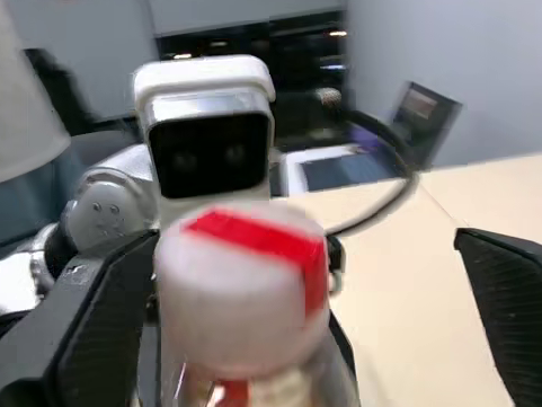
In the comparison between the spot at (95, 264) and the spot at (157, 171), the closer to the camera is the spot at (95, 264).
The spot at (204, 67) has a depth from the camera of 142 millimetres.
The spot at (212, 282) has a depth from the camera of 88 millimetres.
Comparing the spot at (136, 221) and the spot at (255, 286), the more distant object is the spot at (136, 221).
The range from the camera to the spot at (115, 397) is 73 millimetres.
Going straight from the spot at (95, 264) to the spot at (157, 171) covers 74 millimetres.
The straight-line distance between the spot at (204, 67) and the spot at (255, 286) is 83 millimetres.
